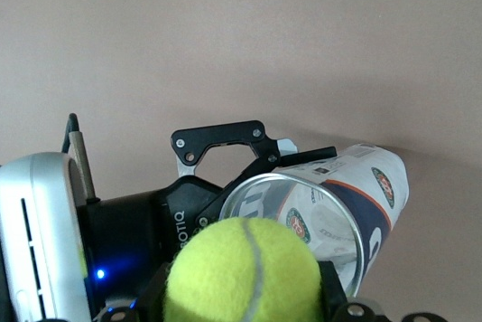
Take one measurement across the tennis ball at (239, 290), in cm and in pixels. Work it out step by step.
True size ≈ 5.6 cm
Opposite edges: (165, 290), (320, 290)
Apparent size = 320 − 165 = 155 px
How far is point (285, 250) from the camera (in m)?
0.128
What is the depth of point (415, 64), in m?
0.316
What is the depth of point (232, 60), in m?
0.422
